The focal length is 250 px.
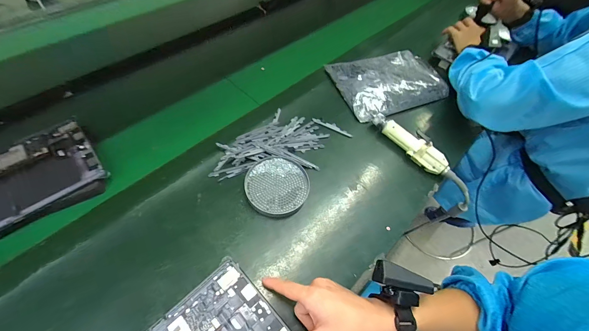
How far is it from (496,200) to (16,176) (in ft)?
3.671

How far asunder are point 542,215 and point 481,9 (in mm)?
601

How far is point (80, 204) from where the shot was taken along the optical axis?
0.424m

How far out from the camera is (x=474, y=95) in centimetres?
49.6

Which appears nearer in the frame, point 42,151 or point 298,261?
point 298,261

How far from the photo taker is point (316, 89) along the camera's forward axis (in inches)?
23.89

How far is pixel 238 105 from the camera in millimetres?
578

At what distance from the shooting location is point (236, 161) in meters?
0.484

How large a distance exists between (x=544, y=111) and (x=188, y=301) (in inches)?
27.70

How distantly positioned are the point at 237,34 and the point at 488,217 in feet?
3.266

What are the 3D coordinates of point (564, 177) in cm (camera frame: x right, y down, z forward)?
(70.5, 3.1, 66.5)

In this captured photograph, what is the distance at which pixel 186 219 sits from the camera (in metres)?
0.426

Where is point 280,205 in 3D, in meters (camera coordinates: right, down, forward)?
(-0.025, 0.070, 0.446)

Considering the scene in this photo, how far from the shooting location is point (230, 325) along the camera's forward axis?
1.099 feet

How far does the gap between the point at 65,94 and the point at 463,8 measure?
3.635 ft

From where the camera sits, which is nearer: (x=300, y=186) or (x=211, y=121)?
(x=300, y=186)

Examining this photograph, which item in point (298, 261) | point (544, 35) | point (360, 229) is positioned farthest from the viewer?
point (544, 35)

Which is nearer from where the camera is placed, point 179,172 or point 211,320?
point 211,320

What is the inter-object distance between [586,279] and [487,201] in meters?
0.589

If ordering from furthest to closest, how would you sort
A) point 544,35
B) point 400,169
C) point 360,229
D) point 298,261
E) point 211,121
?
point 544,35 > point 211,121 > point 400,169 > point 360,229 > point 298,261

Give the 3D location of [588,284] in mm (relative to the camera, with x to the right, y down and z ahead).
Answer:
(292, 119, 252)

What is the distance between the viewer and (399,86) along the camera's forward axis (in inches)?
23.04

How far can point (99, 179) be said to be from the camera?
1.415ft
